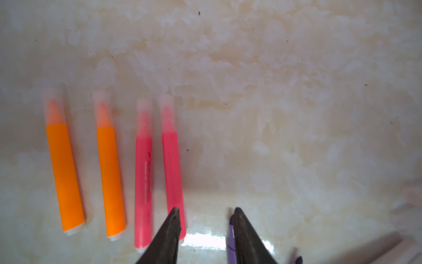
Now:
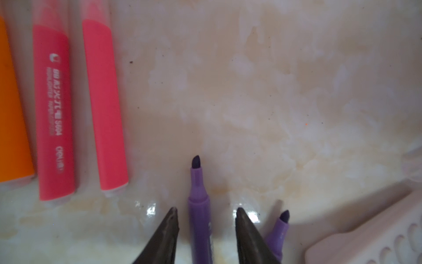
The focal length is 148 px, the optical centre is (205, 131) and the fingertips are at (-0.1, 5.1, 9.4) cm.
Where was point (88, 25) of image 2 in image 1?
[166, 135]
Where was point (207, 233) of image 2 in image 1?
out of view
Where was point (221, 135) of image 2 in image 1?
[248, 198]
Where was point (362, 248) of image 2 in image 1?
out of view
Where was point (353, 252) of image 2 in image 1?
out of view
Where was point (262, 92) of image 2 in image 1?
[275, 166]
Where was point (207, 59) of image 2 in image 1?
[237, 145]
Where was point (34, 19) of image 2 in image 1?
[137, 132]
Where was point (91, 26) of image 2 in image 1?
[168, 135]
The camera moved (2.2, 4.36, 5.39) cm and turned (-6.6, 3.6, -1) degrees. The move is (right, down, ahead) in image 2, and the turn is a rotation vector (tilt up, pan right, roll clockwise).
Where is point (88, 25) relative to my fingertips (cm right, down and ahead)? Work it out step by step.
Match in image 1: (166, 135)
Lens distortion: small
Corrected for the turn = (166, 135) rotated by (6.6, -3.6, 1) degrees = (156, 117)
Shift in y = 117 - 25 = 92 px
Pixels from centre = 117 - 131 = -14 px
Depth = (focal length × move down - pixels from centre × move ahead) / shift = (148 × 4.36 - (-14) × 5.39) / 92 = (645.28 - (-75.46)) / 92 = 720.74 / 92 = 7.8 cm
Right of the camera ≈ -6.2 cm
Down from the camera ≈ -5.3 cm
From the fingertips = (right, down, depth) - fingertips = (-6.2, -5.3, 7.8) - (-0.1, 5.1, 9.4) = (-6.1, -10.4, -1.6) cm
Between the fingers? no
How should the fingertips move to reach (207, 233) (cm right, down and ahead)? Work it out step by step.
Match in image 1: out of view, so can't triangulate
Depth ≈ 9.5 cm
Right of the camera ≈ 0.1 cm
Down from the camera ≈ 6.1 cm
From the fingertips = (right, down, depth) - fingertips = (0.1, 6.1, 9.5) - (-0.1, 5.1, 9.4) = (0.2, 1.0, 0.1) cm
Between the fingers? yes
